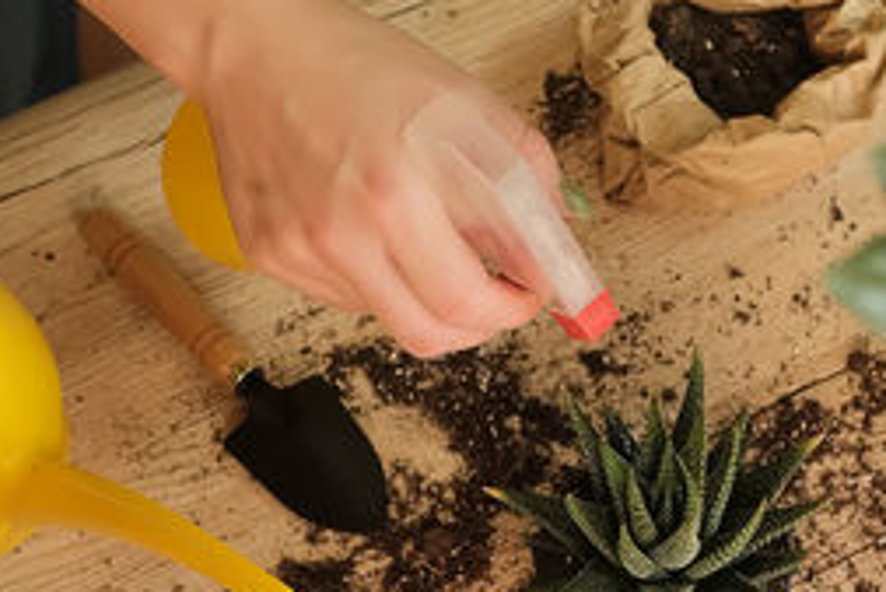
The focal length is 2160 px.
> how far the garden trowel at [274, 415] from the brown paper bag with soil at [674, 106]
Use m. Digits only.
0.236
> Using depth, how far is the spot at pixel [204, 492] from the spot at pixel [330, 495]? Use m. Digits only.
0.066
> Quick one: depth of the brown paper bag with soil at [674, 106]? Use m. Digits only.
1.001
